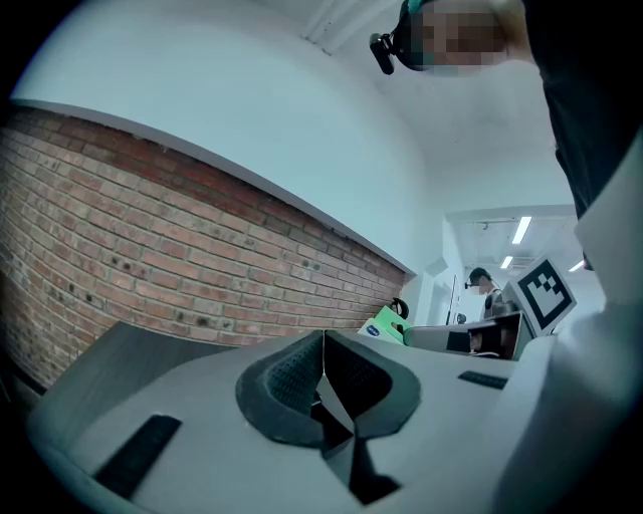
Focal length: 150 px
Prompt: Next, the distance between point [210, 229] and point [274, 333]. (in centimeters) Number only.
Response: 53.8

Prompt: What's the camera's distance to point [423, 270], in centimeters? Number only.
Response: 130.8

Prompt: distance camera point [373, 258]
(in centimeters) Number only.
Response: 110.1

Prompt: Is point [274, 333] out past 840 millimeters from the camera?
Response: No.

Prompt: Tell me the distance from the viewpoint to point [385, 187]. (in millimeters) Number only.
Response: 961

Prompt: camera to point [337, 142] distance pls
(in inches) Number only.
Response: 27.3

